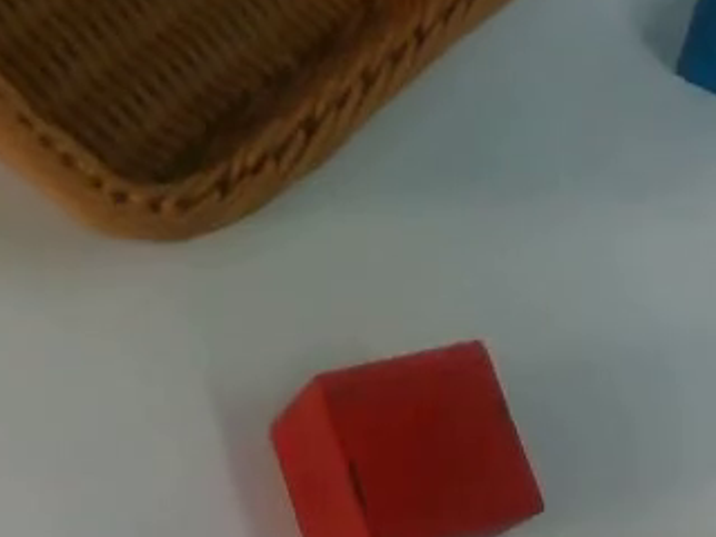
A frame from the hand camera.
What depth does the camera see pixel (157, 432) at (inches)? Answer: Estimated at 14.7 in.
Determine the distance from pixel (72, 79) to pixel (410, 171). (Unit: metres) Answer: Around 0.109 m.
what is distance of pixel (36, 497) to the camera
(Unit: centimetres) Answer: Approximately 35.7 cm.
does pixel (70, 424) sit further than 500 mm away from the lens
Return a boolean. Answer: false
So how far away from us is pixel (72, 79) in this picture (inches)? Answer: The depth is 15.6 in.
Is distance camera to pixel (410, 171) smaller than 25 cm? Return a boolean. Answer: false
